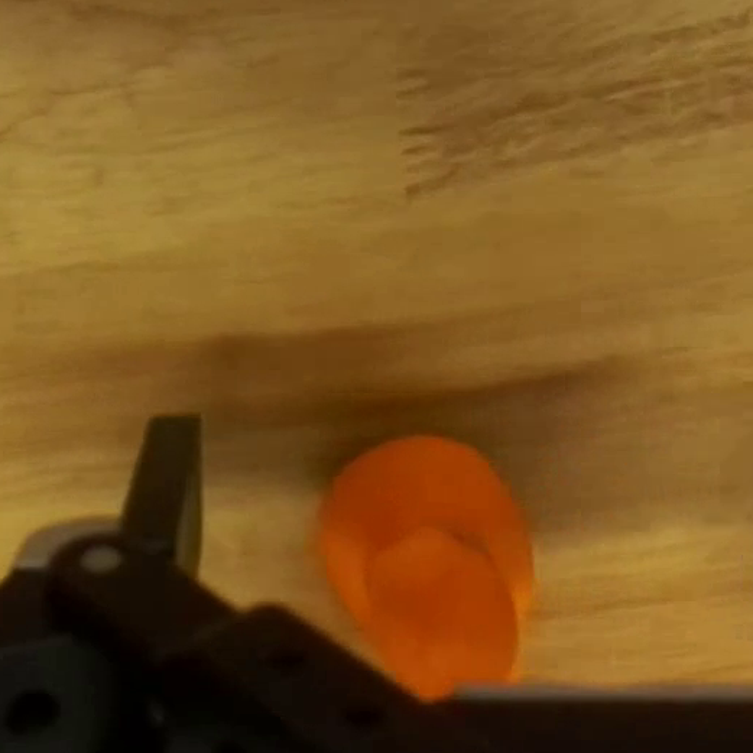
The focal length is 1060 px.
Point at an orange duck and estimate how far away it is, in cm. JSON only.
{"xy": [429, 568], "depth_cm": 16.3}
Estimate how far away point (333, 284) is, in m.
0.19
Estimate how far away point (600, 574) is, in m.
0.21
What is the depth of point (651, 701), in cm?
9.5
